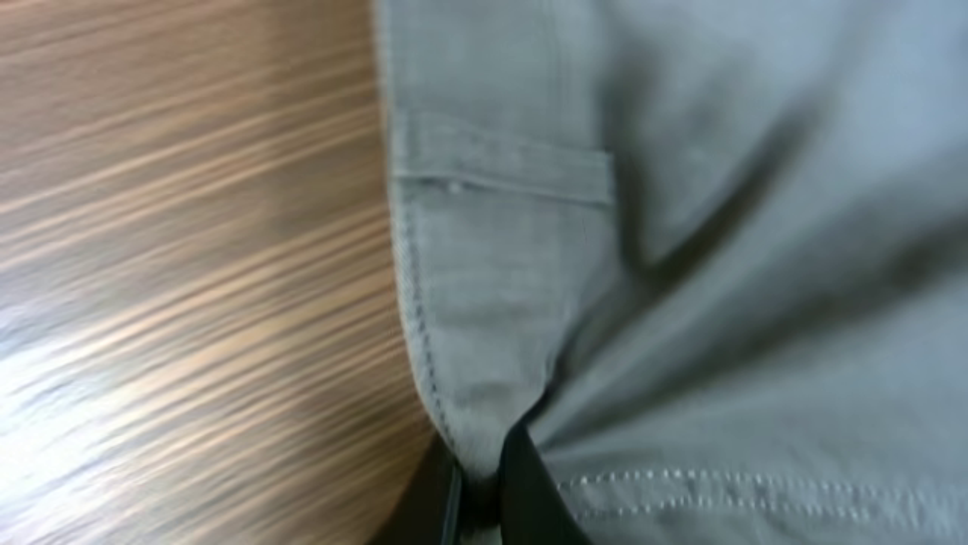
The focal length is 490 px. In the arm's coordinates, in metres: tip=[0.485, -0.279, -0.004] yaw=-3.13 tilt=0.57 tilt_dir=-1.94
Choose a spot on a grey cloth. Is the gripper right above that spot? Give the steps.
Grey cloth: pixel (681, 164)
Going straight down, the gripper lands at: (479, 444)
Offset right in the image ≈ 0.045 m
Offset up in the image ≈ 0.059 m
Image right, in the arm's axes = (cos(yaw), sin(yaw)) = (cos(-3.13), sin(-3.13)) = (-1.000, -0.012)
Image up, in the arm's axes = (-sin(yaw), cos(yaw)) = (0.012, -1.000)
Move = offset right · image right + offset up · image up = 0.045 · (-1.000, -0.012) + 0.059 · (0.012, -1.000) = (-0.044, -0.060) m
Goal = tip + move = (0.485, -0.279) + (-0.044, -0.060) = (0.441, -0.339) m
Length of the move = √((-0.044)² + (-0.060)²) = 0.074 m
Lined up (within 0.02 m)? 0.074 ≥ 0.02, so no
